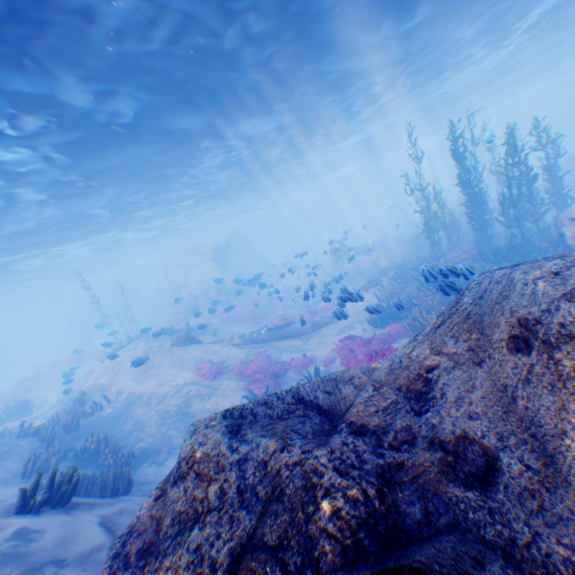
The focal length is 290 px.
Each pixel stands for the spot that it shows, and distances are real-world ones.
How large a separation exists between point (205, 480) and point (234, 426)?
1.89 feet

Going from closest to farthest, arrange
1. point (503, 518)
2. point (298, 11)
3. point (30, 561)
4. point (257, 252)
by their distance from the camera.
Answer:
point (503, 518), point (30, 561), point (298, 11), point (257, 252)

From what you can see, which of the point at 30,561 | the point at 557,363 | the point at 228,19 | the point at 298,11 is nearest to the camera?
the point at 557,363

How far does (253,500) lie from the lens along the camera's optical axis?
255 cm

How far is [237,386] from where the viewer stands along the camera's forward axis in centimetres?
1310

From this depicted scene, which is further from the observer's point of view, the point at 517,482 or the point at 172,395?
the point at 172,395

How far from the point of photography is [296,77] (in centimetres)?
1424

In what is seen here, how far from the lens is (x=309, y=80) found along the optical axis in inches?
591

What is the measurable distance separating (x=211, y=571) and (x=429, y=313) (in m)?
12.6

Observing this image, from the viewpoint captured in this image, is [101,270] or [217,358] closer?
[217,358]

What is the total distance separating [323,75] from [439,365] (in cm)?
1690

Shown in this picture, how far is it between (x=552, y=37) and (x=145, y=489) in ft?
131

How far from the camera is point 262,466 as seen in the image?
9.04 ft

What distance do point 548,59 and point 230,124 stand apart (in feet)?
120

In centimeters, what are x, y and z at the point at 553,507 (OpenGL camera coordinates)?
(192, -158, -207)

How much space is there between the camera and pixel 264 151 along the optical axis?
23.3 meters

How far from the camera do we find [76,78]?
9180mm

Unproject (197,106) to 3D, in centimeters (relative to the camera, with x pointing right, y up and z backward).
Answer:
(-419, 839, -1333)

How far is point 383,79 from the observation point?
18.6 metres

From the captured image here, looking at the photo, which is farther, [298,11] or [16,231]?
[16,231]

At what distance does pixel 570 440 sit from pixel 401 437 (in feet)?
4.11

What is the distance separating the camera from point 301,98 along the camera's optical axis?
54.6 feet

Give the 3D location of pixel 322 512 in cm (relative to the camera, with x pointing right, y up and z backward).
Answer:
(29, -183, -233)
